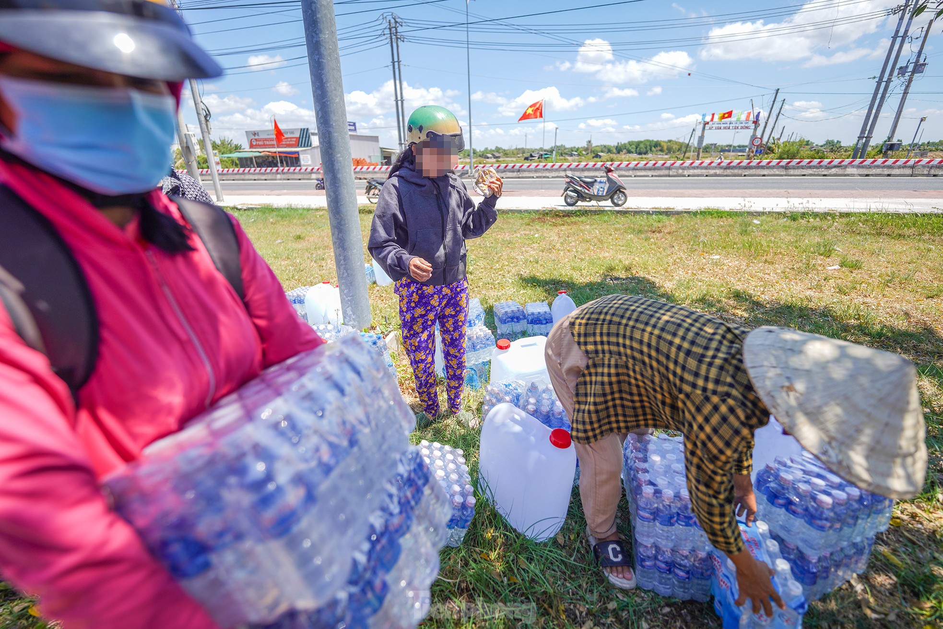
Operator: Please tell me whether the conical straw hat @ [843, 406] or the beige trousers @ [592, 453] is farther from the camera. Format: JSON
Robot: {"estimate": "beige trousers"}
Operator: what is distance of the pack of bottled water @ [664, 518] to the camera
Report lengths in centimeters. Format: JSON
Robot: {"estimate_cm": 143.7}
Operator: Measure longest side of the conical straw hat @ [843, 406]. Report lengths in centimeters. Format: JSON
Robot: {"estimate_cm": 44.7}
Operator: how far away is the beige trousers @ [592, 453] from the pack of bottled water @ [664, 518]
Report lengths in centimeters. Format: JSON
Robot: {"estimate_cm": 26.8}
